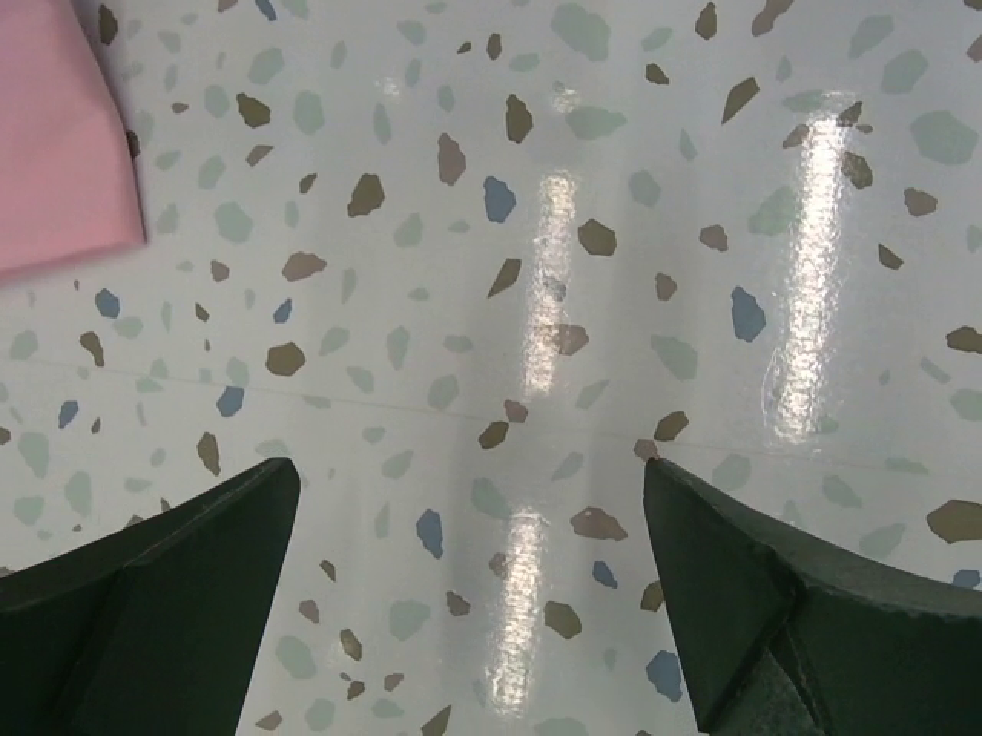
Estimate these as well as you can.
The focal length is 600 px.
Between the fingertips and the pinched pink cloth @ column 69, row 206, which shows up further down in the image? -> the fingertips
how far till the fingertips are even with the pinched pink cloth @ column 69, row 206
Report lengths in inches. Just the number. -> 6.1
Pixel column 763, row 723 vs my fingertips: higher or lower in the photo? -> lower
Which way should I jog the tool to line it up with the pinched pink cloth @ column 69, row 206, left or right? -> left
